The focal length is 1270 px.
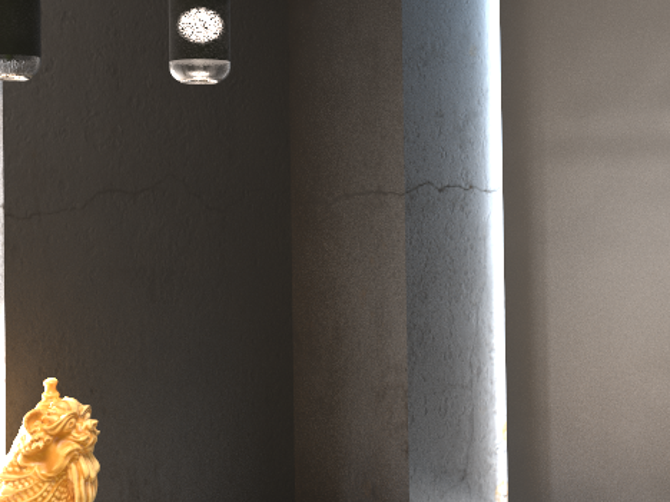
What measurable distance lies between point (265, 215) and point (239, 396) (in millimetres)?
674

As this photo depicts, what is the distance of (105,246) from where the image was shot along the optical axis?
14.5 ft

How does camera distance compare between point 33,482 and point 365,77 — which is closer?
point 33,482

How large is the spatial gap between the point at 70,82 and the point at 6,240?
0.57 metres

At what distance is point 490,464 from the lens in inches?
180

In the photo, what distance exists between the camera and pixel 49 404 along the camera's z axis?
388cm

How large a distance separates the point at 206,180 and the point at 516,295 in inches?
46.8

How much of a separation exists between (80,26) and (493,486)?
2162 mm

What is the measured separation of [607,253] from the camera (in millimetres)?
4137

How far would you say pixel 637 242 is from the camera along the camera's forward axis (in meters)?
4.03

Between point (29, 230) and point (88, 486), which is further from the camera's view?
point (29, 230)

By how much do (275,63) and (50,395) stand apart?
157 cm

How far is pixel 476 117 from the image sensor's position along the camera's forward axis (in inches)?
177

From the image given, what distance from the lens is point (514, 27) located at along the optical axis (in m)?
4.44

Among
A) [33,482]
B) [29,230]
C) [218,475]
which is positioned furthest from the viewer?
[218,475]

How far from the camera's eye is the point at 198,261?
463cm

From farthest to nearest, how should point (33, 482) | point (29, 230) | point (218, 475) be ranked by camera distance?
point (218, 475) > point (29, 230) > point (33, 482)

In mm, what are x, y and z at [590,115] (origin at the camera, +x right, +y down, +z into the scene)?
(855, -454, 4166)

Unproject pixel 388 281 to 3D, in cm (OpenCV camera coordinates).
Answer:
(19, 10, 440)

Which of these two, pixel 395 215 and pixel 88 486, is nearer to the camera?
pixel 88 486

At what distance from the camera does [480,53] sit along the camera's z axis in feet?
14.7

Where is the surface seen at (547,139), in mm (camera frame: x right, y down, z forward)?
(737, -386, 4335)

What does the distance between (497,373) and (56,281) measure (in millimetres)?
1565
